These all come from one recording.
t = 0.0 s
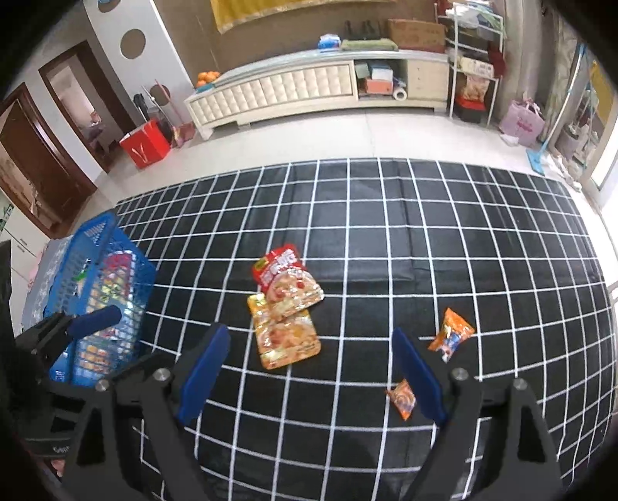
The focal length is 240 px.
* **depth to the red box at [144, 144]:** 55.5 in
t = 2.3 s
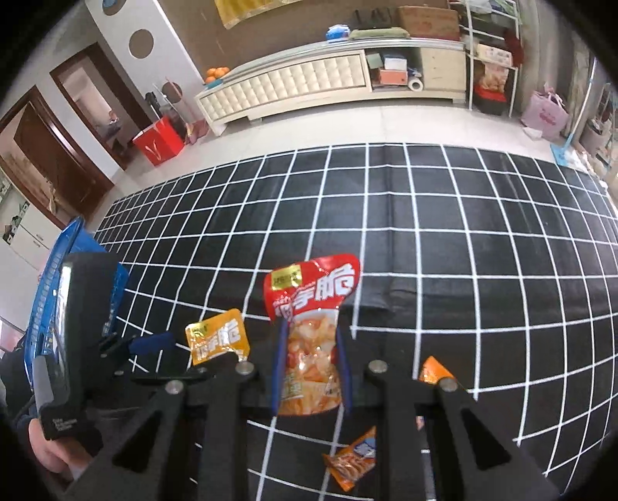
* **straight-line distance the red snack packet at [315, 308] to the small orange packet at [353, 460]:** 4.4 in
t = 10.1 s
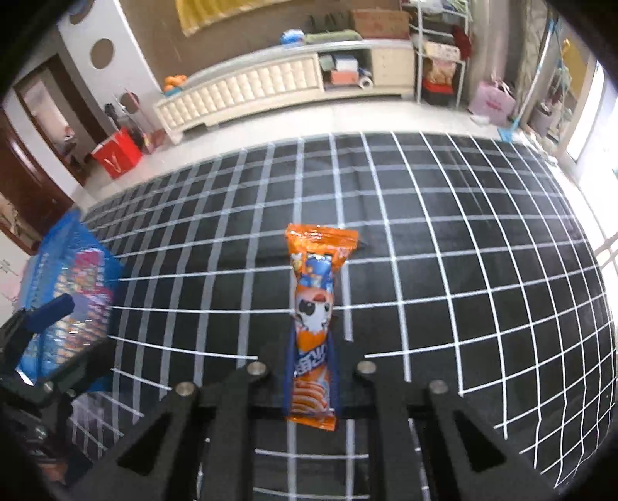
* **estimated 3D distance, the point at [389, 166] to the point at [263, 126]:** 48.4 in
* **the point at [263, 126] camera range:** 49.1 in
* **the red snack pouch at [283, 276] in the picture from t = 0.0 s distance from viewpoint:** 10.7 in
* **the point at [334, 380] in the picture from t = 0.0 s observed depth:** 8.4 in
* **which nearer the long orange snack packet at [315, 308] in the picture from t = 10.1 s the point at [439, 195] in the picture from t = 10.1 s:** the long orange snack packet at [315, 308] in the picture from t = 10.1 s
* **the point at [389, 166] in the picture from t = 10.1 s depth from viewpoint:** 12.0 in
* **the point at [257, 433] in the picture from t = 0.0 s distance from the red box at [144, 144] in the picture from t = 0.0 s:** 83.3 in
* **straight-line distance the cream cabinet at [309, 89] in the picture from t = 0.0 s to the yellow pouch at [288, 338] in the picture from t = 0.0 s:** 57.5 in
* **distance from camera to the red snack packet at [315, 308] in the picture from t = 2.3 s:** 4.8 in
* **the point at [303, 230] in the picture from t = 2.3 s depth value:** 9.7 in
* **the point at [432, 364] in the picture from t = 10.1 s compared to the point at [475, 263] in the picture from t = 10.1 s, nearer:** the point at [432, 364] in the picture from t = 10.1 s
